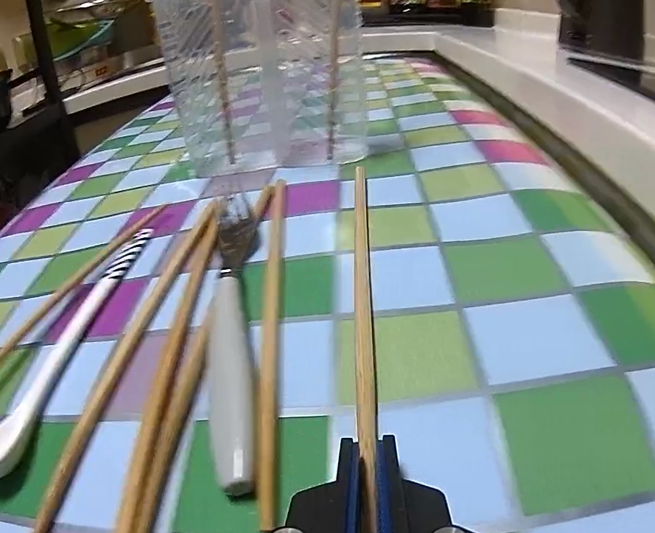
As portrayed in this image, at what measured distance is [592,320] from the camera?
6.25 inches

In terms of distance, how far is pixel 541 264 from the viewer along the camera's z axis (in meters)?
0.194

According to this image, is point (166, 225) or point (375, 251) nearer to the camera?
point (375, 251)

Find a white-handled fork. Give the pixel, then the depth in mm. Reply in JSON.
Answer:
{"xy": [230, 362], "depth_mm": 154}

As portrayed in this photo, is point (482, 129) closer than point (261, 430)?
No

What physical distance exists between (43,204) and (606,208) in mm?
467

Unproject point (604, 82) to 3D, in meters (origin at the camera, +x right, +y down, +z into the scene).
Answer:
(0.257, -0.190, 0.353)

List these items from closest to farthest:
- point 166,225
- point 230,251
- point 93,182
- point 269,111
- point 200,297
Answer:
1. point 200,297
2. point 230,251
3. point 166,225
4. point 269,111
5. point 93,182

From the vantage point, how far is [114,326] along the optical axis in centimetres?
20.2

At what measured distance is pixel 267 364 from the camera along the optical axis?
16.2 cm

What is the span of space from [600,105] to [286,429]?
11.22 inches

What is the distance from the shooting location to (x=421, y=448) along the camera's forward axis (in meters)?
0.126

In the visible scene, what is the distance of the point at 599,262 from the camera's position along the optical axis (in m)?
0.190

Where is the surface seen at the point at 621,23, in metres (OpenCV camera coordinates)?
(0.443, -0.414, 0.531)

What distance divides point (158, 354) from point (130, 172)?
0.281 metres

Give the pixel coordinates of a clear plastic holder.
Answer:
(264, 67)

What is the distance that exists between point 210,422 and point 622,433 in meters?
0.133

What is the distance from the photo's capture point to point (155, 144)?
471 millimetres

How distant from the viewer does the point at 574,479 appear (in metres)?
0.105
